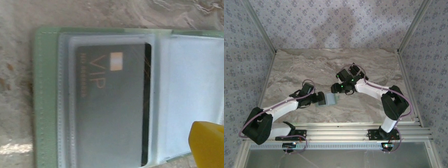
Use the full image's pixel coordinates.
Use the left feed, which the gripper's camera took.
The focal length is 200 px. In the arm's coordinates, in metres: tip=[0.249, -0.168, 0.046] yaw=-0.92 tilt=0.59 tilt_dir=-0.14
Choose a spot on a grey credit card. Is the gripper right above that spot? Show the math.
Grey credit card: pixel (112, 108)
Where the gripper would land: (71, 116)
Error right in the picture ~ 0.028 m
Error up in the picture ~ 0.002 m
Picture right, in the arm's axes = (cos(yaw), sin(yaw)) = (cos(-0.92), sin(-0.92)) = (0.606, -0.796)
Picture up, in the arm's axes = (-sin(yaw), cos(yaw)) = (0.796, 0.606)
Move = error right * picture right + error up * picture up = 0.028 * (0.606, -0.796) + 0.002 * (0.796, 0.606) = (0.019, -0.021) m
Target = tip + move = (0.249, -0.168) + (0.019, -0.021) = (0.268, -0.189) m
Distance to move = sqrt(0.019**2 + (-0.021)**2) = 0.028 m
Lined up (within 0.02 m)? 0.028 >= 0.02, so no
